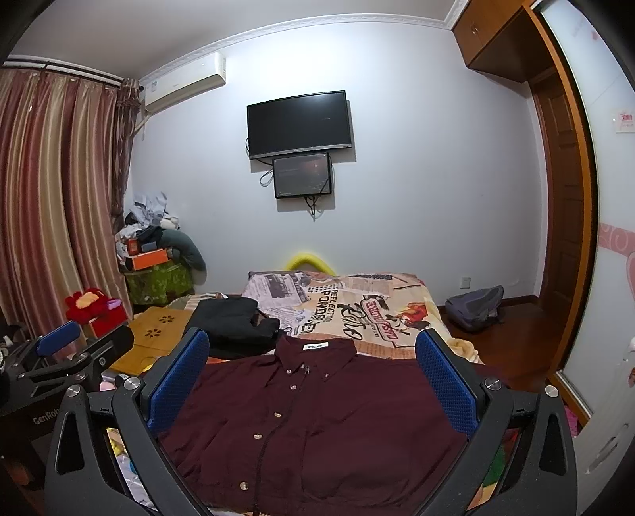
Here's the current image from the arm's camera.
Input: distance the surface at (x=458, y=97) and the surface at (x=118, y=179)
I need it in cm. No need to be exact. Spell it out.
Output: two hundred eighty-nine centimetres
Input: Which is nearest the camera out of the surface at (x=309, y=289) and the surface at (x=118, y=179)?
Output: the surface at (x=309, y=289)
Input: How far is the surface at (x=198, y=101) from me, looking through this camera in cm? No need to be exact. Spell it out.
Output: one hundred fifty-five centimetres
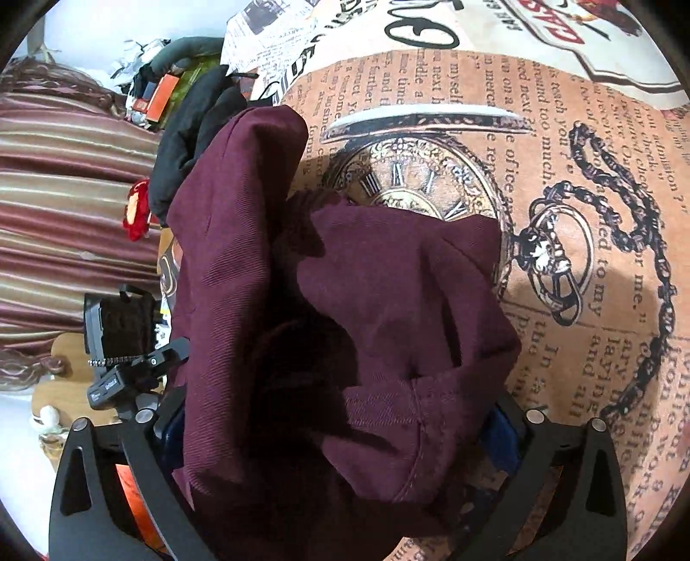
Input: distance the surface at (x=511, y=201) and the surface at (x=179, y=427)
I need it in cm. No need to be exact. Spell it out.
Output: fifteen centimetres
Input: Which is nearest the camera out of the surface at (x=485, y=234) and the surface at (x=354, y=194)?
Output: the surface at (x=485, y=234)
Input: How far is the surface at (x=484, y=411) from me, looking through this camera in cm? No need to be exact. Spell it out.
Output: seven centimetres
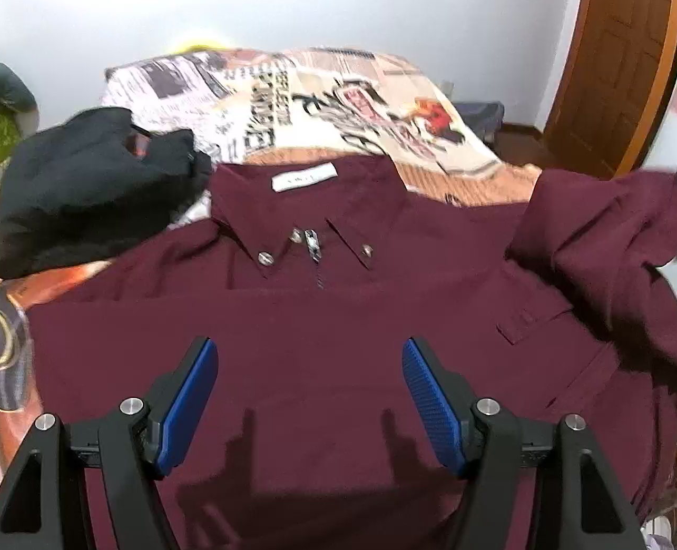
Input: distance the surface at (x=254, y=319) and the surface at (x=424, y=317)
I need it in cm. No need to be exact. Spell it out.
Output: twelve centimetres
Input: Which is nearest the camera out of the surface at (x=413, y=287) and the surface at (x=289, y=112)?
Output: the surface at (x=413, y=287)
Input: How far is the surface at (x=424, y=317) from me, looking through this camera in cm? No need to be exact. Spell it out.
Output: twenty-three centimetres
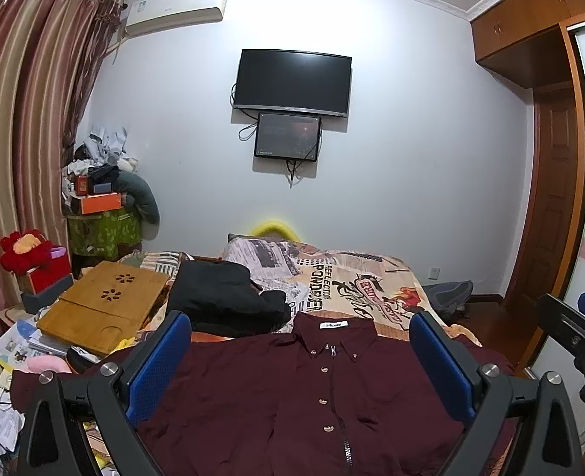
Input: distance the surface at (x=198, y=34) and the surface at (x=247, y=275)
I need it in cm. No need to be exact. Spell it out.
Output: one hundred seventy-nine centimetres
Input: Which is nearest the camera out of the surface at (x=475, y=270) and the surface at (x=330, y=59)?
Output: the surface at (x=330, y=59)
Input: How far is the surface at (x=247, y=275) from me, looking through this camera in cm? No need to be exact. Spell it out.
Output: seventy-four centimetres
